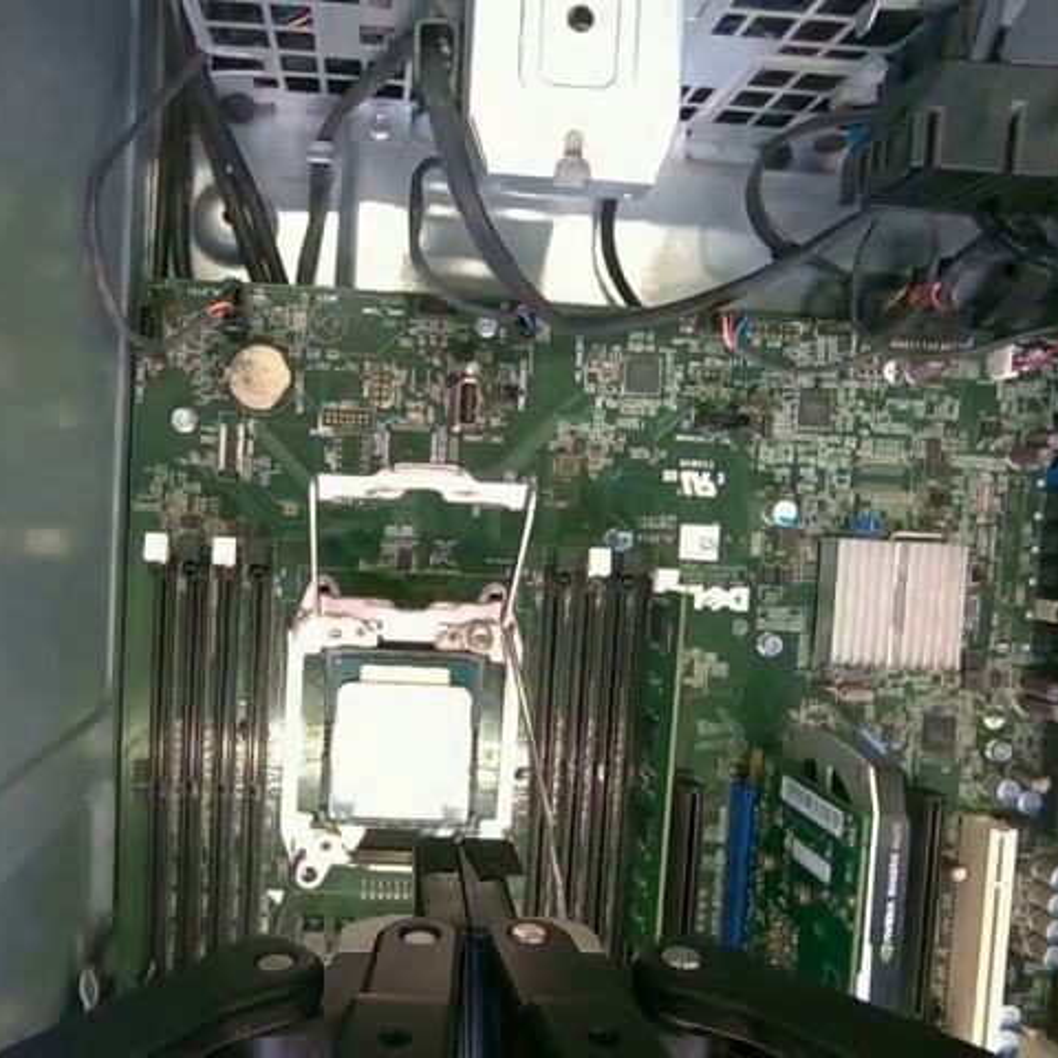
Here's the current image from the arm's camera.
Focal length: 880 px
1. Is the finned silver heatsink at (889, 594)'s pixel x-coordinate greater than half the image width?
yes
2. If you stood in front of the camera, facing it, which way, left or right, would you turn your head to look straight at the finned silver heatsink?
left
